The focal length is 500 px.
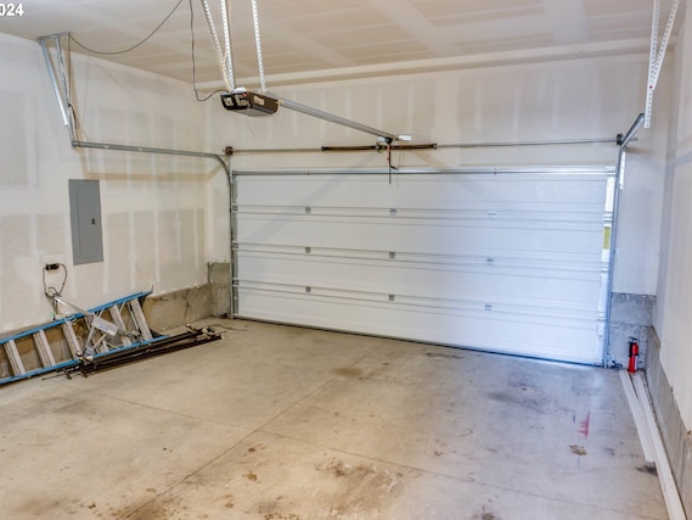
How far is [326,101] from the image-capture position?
18.8 feet

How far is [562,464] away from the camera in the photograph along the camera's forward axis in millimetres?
2955

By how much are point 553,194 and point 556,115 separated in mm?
747

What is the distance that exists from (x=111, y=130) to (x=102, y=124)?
0.11 m

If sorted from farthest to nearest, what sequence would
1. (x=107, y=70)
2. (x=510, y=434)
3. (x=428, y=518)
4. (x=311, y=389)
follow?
(x=107, y=70) → (x=311, y=389) → (x=510, y=434) → (x=428, y=518)

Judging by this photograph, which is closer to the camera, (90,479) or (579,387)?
(90,479)

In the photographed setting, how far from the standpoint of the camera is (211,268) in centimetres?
663

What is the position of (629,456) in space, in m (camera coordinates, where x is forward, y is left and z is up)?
(3.05, -1.76, -1.21)

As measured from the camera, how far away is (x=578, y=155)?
4649 mm

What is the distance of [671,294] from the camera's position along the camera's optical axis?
3399 millimetres

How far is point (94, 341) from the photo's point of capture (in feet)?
16.6

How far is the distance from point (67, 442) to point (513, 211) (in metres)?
4.22

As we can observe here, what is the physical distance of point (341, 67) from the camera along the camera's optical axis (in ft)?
17.3

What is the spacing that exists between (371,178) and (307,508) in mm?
3806

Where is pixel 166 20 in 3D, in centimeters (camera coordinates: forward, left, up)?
(387, 139, 185)

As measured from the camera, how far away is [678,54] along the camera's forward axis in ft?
12.8

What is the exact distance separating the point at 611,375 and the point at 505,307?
114 centimetres

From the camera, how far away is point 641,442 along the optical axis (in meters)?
3.20

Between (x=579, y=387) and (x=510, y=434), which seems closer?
(x=510, y=434)

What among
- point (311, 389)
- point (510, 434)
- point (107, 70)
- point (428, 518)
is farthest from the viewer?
point (107, 70)

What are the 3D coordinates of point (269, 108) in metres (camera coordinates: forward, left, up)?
(2.98, 0.46, 0.90)

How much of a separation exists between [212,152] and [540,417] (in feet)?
16.3
